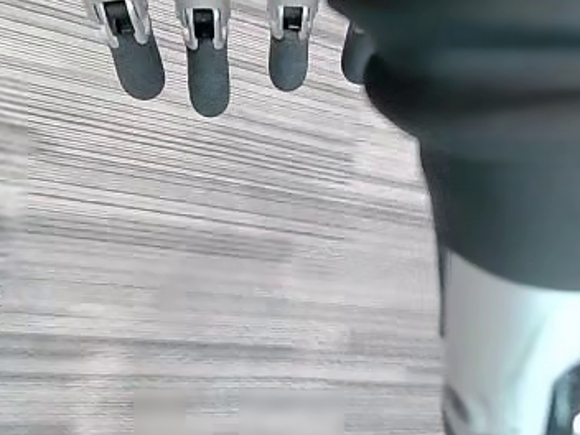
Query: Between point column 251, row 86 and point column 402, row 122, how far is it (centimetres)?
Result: 52.3
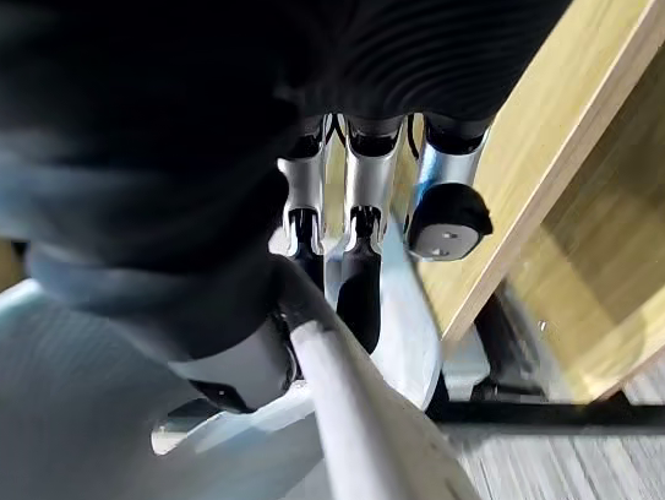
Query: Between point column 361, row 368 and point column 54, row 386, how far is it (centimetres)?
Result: 8.3
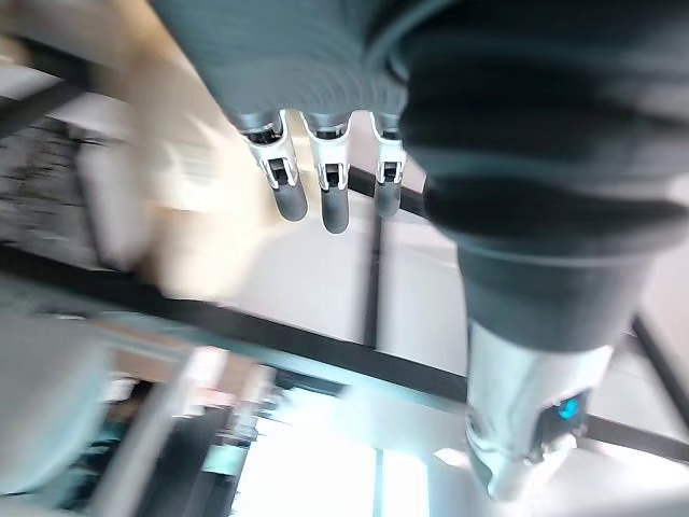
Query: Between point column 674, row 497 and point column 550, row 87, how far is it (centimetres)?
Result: 45.2
